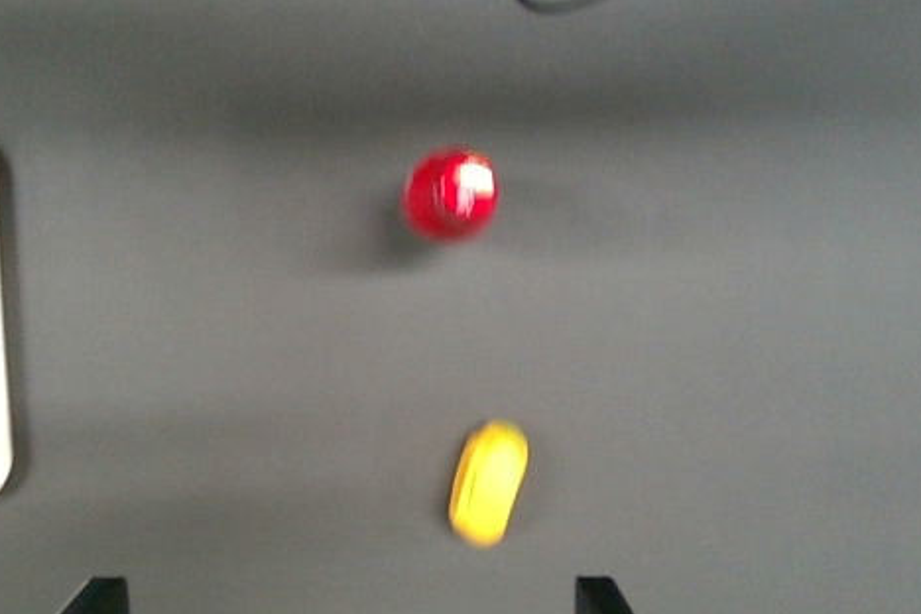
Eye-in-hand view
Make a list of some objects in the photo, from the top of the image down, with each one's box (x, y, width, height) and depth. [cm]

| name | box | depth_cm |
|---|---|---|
| red ball | [401, 148, 97, 94] | 40.0 |
| yellow capsule-shaped object | [449, 421, 80, 126] | 51.4 |

